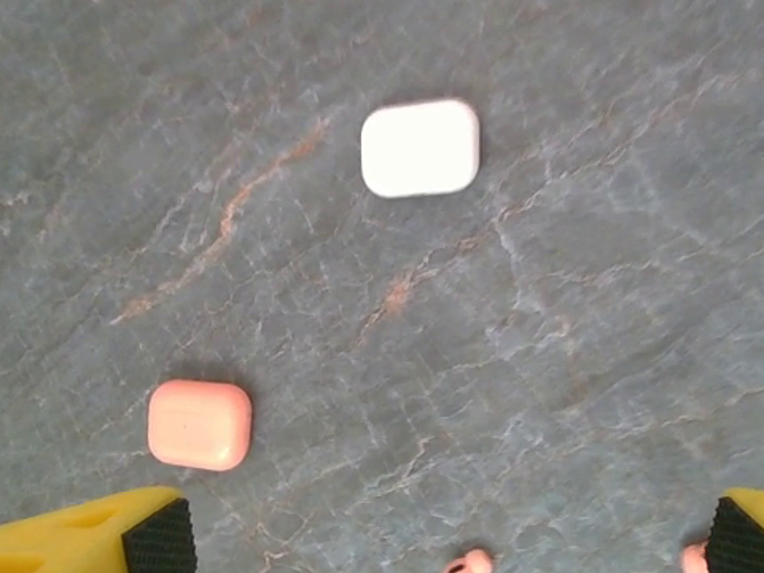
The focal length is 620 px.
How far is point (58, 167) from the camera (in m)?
0.397
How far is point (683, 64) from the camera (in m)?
0.280
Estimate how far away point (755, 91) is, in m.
0.269
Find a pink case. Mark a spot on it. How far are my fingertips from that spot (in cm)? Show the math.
Where the fingertips would meet: at (449, 516), depth ≈ 9.3 cm
Pink case: at (198, 419), depth ≈ 32.0 cm
Ahead = object depth − fingertip depth = 32.0 − 9.3 = 22.7 cm
Right of the fingertips ≈ -12.9 cm
Down from the fingertips ≈ 3.5 cm
Straight-line distance = √(ahead² + right² + down²) = √(22.7² + (-12.9)² + 3.5²) = 26.3 cm
